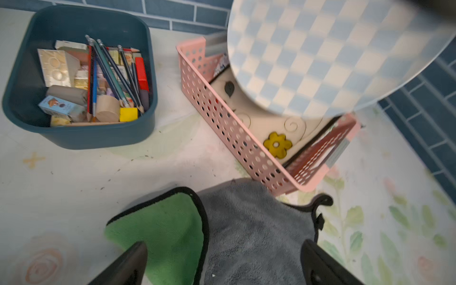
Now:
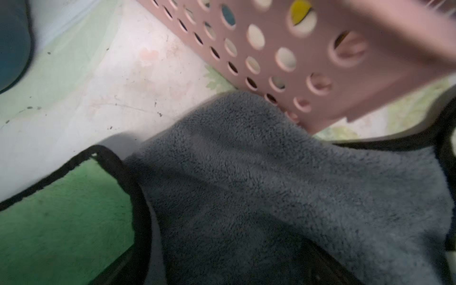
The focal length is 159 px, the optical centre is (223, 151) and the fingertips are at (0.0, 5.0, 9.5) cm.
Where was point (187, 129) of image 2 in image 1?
[229, 190]
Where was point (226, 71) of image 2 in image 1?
[247, 166]
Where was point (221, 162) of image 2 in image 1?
[240, 206]
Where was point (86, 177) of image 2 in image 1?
[180, 200]
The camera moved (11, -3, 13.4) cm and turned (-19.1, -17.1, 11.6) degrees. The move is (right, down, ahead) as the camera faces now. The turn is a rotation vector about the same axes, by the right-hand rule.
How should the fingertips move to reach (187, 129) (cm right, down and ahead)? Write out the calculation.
Same point in image 1: (229, 190)
Lens distortion: small
Corrected for the turn = (229, 190) rotated by (19.1, 17.1, -11.6) degrees = (281, 130)
Parallax in x = 281 - 187 = 94 px
Pixels from centre = 281 - 223 = 58 px
Depth = (focal length * move right - pixels from centre * move ahead) / parallax = (159 * 11 - 58 * 13.4) / 94 = (1749 - 777.2) / 94 = 971.8 / 94 = 10.3 cm
Right of the camera = (x - centre x) * depth / focal length = (187 - 223) * 10.3 / 159 = -2.3 cm
Down from the camera = (y - centre y) * depth / focal length = (129 - 151) * 10.3 / 159 = -1.4 cm
From the fingertips = (right, down, depth) - fingertips = (-2.3, -1.4, 10.3) - (0.0, 5.0, 9.5) = (-2.3, -6.4, 0.8) cm
Between the fingers? no
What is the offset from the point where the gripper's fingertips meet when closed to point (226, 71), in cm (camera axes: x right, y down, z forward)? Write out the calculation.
Same point in image 1: (247, 166)
Lens distortion: small
Corrected for the turn = (247, 166) rotated by (19.1, 17.1, -11.6) degrees = (298, 100)
Parallax in x = 298 - 226 = 72 px
Pixels from centre = 298 - 223 = 75 px
Depth = (focal length * move right - pixels from centre * move ahead) / parallax = (159 * 11 - 75 * 13.4) / 72 = (1749 - 1005) / 72 = 744 / 72 = 10.3 cm
Right of the camera: about 0.2 cm
Down from the camera: about -4.9 cm
From the fingertips = (right, down, depth) - fingertips = (0.2, -4.9, 10.3) - (0.0, 5.0, 9.5) = (0.2, -9.9, 0.8) cm
Between the fingers? no
